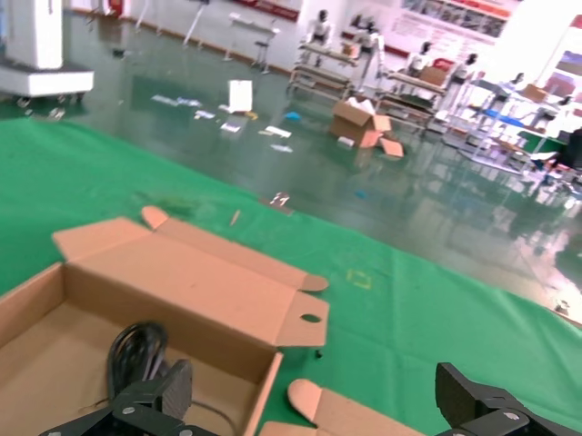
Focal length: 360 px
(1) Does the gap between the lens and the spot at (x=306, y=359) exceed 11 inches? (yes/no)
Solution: yes
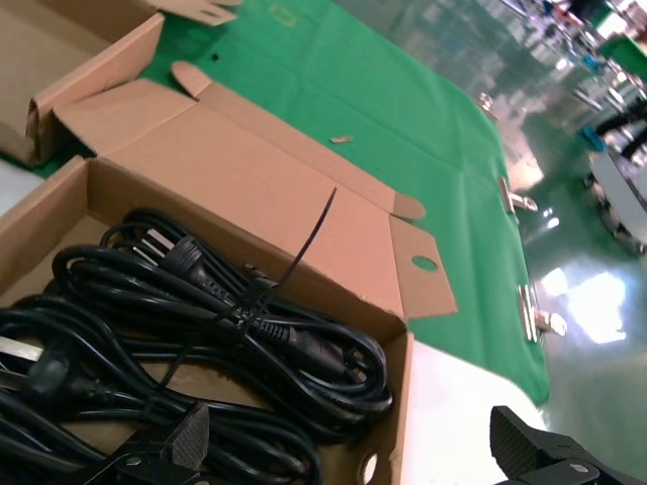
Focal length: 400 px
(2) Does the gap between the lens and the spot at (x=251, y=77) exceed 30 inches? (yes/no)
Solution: no
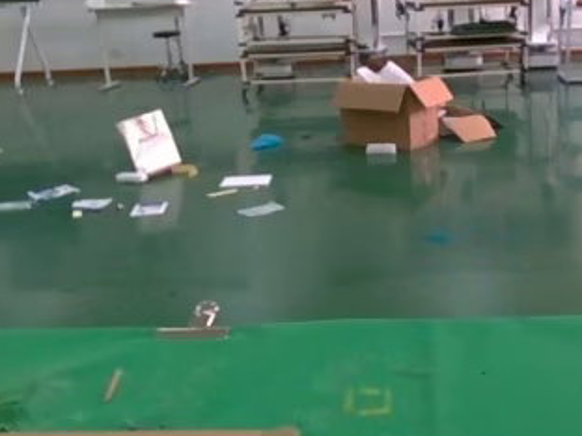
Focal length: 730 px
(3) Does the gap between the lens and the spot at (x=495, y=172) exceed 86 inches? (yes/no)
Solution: yes
